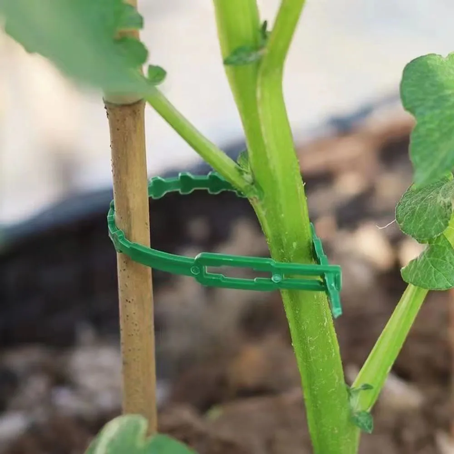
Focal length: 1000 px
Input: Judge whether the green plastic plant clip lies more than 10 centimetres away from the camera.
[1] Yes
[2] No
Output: [1] Yes
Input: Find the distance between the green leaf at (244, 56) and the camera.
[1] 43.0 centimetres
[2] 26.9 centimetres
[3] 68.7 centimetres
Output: [2] 26.9 centimetres
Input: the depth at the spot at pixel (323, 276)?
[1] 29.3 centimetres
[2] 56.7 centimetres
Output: [1] 29.3 centimetres
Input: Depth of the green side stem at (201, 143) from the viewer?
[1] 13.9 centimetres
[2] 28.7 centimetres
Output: [2] 28.7 centimetres
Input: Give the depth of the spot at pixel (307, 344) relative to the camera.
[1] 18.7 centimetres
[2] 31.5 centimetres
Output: [2] 31.5 centimetres
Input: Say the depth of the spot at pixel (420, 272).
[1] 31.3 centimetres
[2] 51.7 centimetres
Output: [1] 31.3 centimetres
